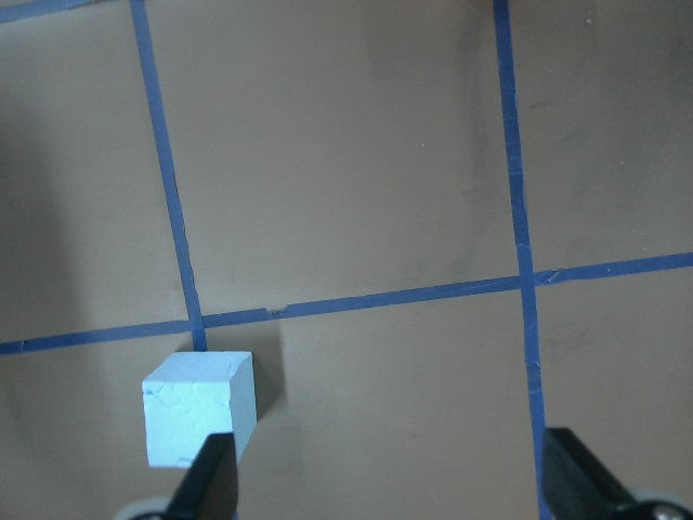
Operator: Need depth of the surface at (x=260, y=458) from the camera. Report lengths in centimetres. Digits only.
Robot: 39.2
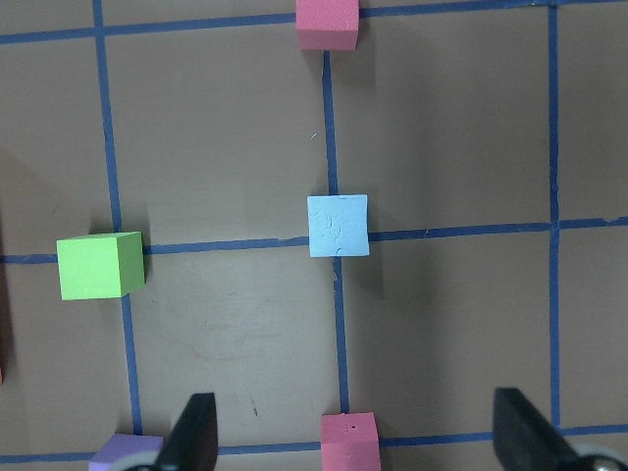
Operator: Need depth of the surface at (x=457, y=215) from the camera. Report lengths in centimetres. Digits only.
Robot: 49.8
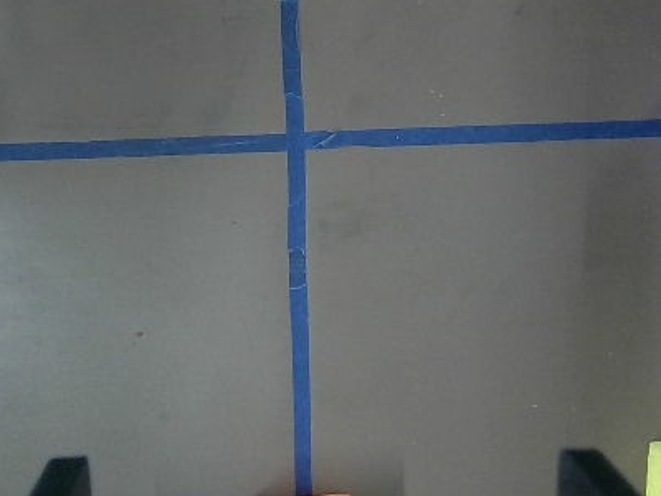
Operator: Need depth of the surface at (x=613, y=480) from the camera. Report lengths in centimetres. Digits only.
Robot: 13.7
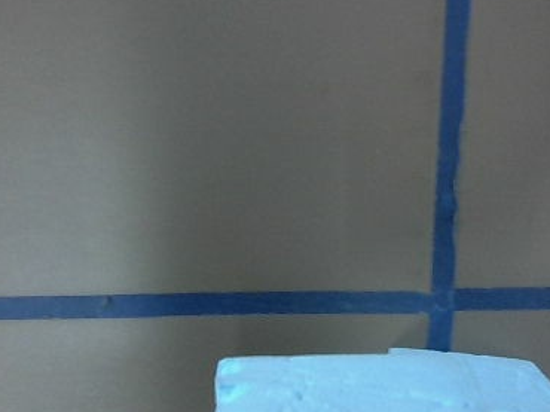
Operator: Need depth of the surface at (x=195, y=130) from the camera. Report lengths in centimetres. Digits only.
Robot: 27.8
